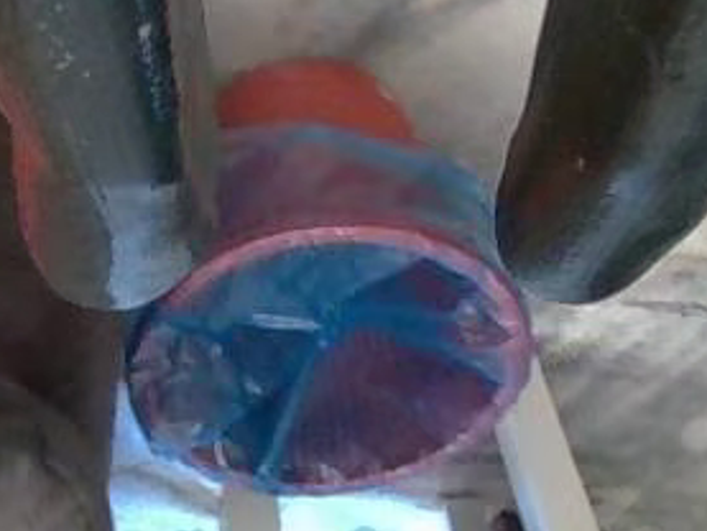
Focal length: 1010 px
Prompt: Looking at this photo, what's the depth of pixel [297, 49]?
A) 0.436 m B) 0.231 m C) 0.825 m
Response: C) 0.825 m

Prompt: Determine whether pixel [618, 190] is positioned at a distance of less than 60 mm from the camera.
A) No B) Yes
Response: A) No

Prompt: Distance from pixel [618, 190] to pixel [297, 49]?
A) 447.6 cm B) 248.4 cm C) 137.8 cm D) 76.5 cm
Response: D) 76.5 cm

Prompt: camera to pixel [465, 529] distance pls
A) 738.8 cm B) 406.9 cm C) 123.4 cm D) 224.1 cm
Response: C) 123.4 cm

